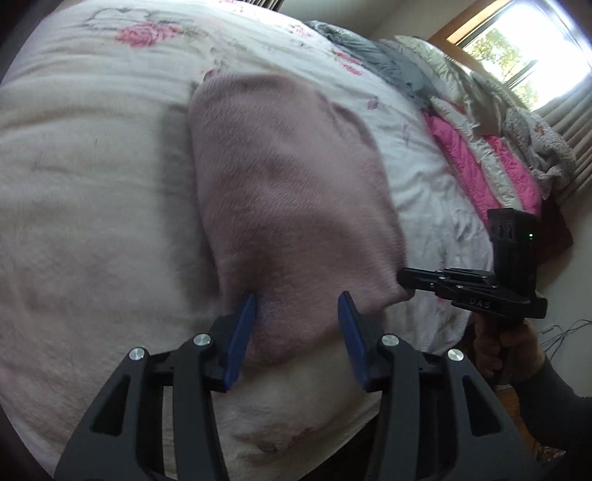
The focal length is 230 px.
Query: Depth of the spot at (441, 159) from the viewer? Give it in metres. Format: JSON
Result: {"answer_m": 0.668}
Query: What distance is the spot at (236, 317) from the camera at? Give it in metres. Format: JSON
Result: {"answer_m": 0.095}
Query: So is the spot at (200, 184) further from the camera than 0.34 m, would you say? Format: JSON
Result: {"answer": false}
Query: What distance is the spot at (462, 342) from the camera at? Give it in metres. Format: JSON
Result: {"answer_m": 0.373}
